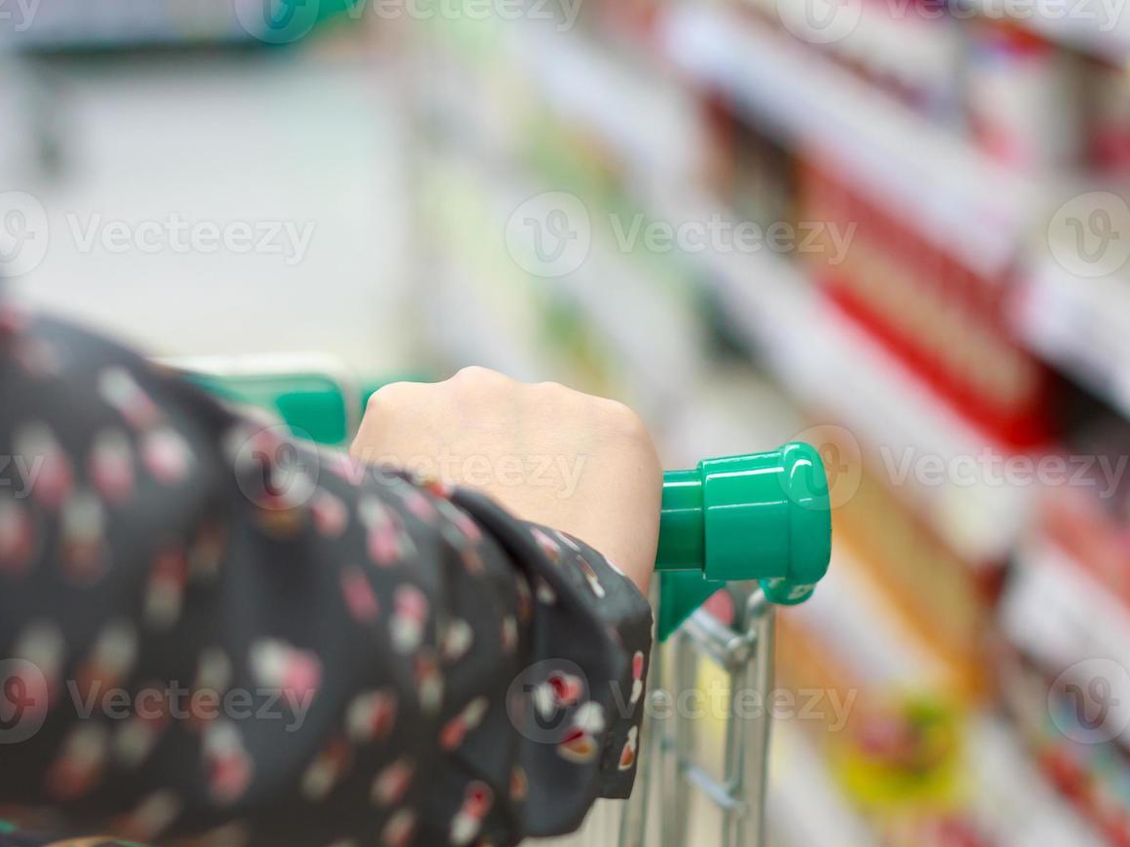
Prompt: How far does the green plastic handle grip at (697, 503) lie from the point of view of this shot, in cm?
Response: 75.4

Prompt: depth of the green plastic end cap at (803, 524)
(in cm)
Response: 74.5

Prompt: What's the distance to pixel (89, 468) from the camera position, in cm?
Response: 63.6

